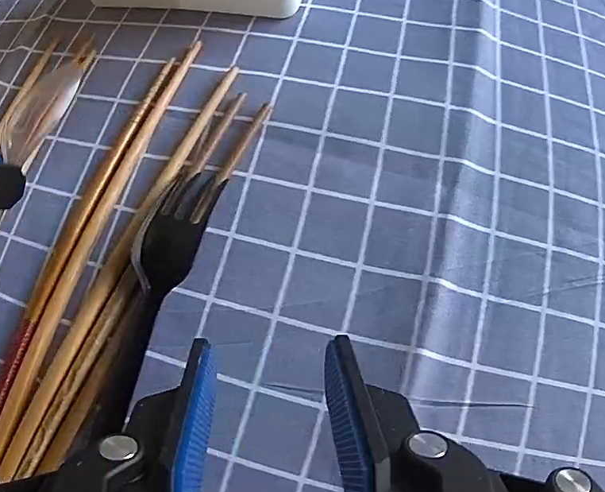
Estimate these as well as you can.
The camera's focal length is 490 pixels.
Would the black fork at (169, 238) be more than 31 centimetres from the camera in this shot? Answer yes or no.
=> No
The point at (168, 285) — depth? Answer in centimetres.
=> Roughly 17.8 centimetres.
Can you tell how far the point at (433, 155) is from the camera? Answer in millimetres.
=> Somewhere near 204 millimetres.
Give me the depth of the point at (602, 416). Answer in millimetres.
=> It's about 160 millimetres away.
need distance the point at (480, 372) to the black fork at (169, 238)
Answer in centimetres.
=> 12.8 centimetres or so.
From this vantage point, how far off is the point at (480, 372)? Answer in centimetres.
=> Approximately 17.1 centimetres.
